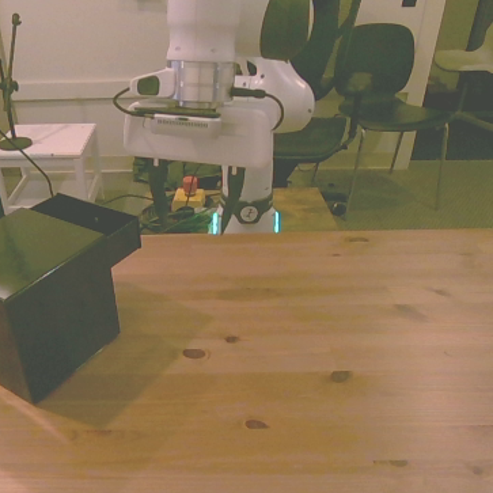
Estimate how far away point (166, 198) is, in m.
0.74
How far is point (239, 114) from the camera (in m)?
0.65
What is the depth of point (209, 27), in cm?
60.4
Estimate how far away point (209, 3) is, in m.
0.59
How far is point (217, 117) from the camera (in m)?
0.66
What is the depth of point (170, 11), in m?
0.62
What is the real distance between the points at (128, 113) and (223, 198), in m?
0.17
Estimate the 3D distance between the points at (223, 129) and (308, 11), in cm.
17.9
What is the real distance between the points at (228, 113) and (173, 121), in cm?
7.5
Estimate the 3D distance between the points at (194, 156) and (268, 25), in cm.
18.4
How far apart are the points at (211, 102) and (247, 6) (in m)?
0.14
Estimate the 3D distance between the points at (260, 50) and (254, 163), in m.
0.15
